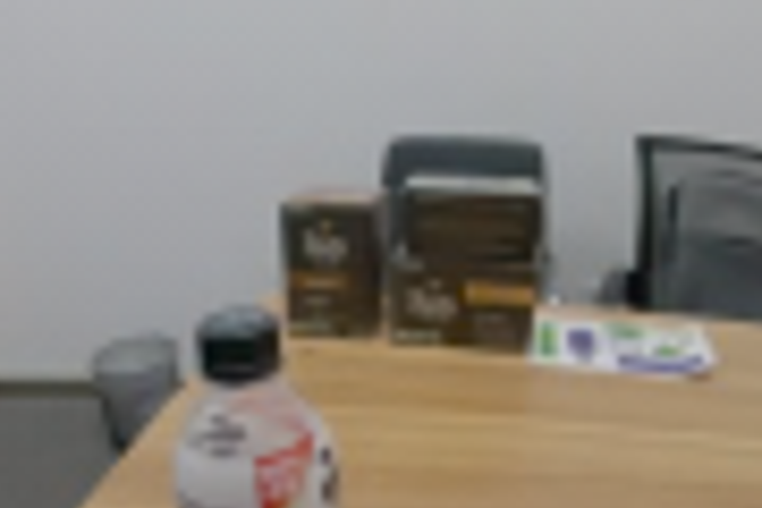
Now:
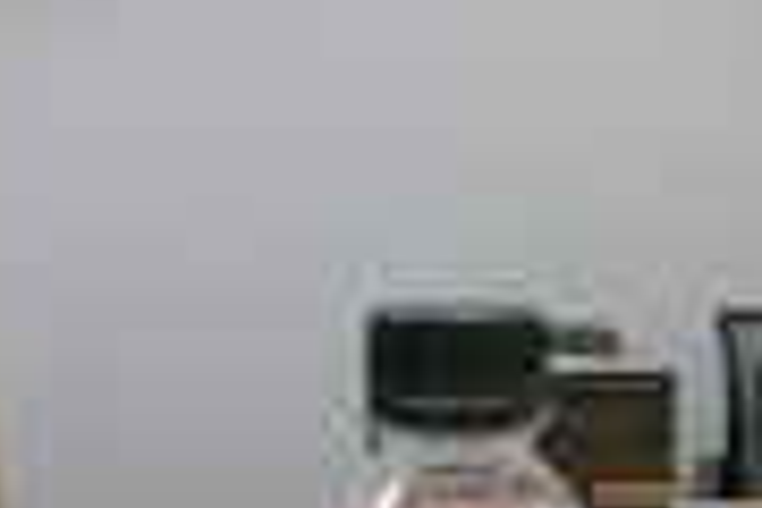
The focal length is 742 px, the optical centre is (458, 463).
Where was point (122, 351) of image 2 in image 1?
[74, 164]
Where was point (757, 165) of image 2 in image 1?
[697, 4]
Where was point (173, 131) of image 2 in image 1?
out of view
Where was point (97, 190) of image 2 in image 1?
[52, 17]
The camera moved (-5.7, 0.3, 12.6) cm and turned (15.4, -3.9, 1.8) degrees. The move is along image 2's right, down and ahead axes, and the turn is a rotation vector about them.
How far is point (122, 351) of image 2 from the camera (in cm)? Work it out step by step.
Same point in image 1: (74, 164)
Lens distortion: too large to triangulate
Depth ≈ 193.0 cm
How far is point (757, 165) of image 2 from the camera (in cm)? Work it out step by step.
Same point in image 1: (697, 4)
Lens distortion: too large to triangulate
Depth ≈ 163.3 cm
